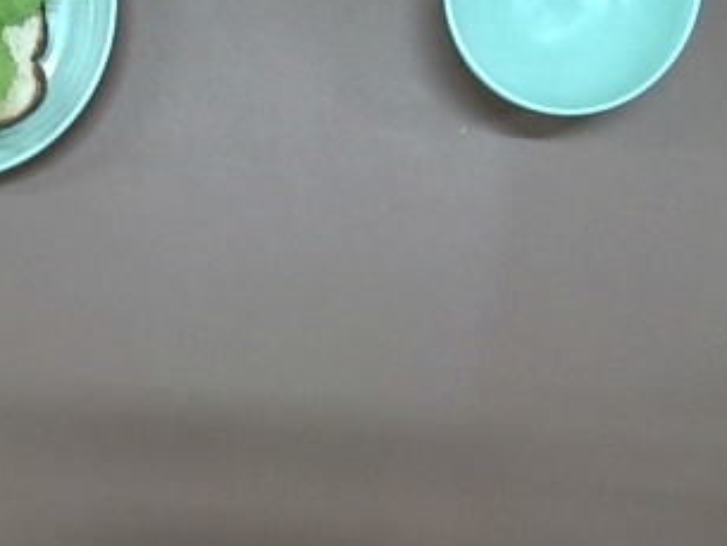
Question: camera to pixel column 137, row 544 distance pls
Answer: 54.6 cm

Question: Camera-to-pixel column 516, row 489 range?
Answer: 56.7 cm

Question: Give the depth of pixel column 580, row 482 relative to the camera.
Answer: 57.1 cm

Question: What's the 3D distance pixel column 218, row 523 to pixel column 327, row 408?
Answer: 9.8 cm

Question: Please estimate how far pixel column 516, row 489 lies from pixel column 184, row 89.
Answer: 31.1 cm

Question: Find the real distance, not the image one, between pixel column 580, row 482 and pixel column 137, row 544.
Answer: 27.6 cm

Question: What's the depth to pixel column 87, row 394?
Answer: 54.2 cm

